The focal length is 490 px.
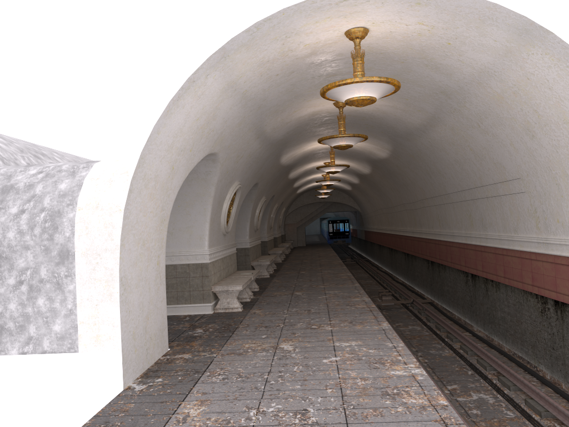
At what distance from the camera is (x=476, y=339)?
10443 millimetres

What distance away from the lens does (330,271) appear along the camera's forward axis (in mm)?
16518

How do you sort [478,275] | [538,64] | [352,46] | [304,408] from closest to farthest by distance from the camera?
1. [304,408]
2. [538,64]
3. [352,46]
4. [478,275]

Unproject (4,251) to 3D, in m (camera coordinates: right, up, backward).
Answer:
(-3.94, -0.53, -6.93)

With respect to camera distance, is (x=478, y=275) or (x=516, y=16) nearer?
(x=516, y=16)

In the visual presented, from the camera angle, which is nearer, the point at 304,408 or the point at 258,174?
the point at 304,408

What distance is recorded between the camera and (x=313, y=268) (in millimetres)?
17672

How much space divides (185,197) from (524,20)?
20.7ft

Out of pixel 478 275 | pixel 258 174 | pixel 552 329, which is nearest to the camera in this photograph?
pixel 552 329

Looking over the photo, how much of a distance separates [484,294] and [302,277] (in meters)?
5.77

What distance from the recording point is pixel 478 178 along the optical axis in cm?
972

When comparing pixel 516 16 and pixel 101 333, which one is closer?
pixel 516 16

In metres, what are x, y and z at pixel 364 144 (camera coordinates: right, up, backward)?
(2.35, 2.04, -14.51)

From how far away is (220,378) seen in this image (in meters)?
5.33

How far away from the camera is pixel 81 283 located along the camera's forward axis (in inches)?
270

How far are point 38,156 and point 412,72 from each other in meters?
7.50

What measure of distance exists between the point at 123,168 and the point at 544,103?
585cm

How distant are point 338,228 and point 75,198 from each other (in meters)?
38.7

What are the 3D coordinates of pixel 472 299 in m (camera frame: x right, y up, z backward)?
(4.44, -2.04, -11.66)

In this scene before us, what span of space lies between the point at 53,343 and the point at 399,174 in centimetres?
1181

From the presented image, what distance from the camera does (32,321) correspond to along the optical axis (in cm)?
687

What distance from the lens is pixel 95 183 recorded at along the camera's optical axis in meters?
7.21

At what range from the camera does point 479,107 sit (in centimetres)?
758
